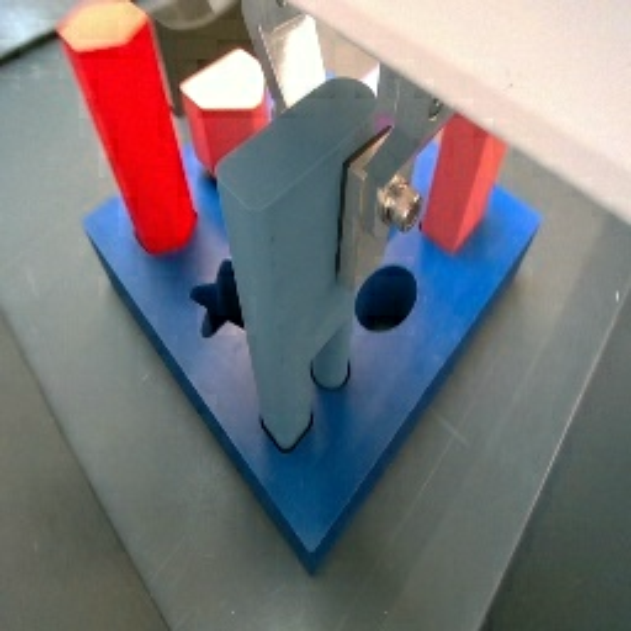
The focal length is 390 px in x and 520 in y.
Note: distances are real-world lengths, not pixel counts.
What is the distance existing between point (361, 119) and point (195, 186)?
18.6 centimetres

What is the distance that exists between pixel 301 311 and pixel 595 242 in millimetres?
298

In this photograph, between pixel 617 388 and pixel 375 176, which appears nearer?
pixel 375 176

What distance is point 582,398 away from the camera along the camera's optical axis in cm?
25.5

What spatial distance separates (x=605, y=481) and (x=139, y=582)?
0.800 ft

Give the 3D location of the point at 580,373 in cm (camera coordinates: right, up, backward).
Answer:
(18.9, -2.9, -26.5)

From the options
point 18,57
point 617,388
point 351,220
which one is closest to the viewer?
point 351,220

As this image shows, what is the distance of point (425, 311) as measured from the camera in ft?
0.757

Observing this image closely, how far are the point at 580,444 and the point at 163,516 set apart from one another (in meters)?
0.249

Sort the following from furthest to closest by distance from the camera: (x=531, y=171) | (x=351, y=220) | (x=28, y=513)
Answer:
(x=531, y=171) → (x=28, y=513) → (x=351, y=220)

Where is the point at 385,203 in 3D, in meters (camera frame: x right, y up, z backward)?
(0.025, 0.027, -0.123)

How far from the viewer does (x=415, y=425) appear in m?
0.242

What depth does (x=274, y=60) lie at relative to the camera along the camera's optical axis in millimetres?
129

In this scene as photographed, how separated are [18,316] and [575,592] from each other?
37.3cm

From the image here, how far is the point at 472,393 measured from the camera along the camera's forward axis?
259mm

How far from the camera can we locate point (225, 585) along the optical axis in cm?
21.0

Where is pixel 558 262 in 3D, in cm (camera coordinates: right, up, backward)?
(20.3, 3.4, -31.0)

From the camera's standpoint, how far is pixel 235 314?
0.240m

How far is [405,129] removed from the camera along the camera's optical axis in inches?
4.29

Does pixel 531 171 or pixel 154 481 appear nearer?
pixel 154 481

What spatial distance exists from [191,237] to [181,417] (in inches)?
3.56

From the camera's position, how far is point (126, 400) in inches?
10.29

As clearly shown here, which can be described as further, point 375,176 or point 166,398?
point 166,398
